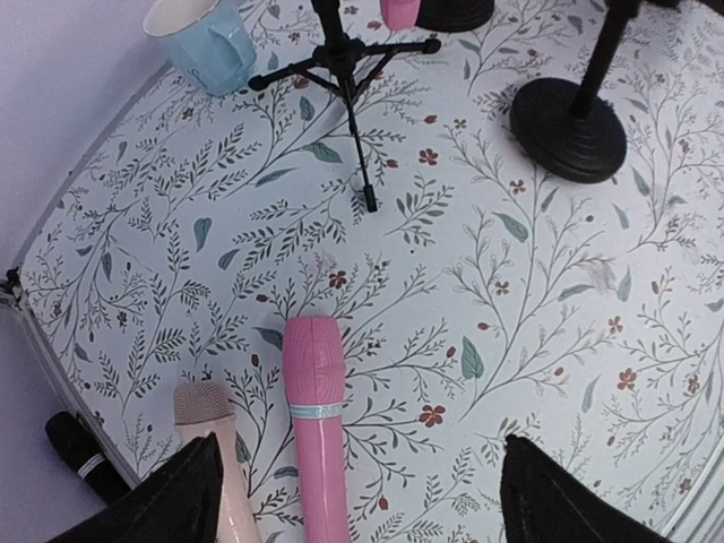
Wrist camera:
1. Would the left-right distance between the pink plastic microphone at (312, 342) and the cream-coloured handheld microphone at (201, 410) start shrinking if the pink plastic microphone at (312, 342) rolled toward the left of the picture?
yes
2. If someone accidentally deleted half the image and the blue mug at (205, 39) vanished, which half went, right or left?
left
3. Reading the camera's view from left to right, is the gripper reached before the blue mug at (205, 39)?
no
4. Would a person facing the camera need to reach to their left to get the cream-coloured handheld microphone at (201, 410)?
no
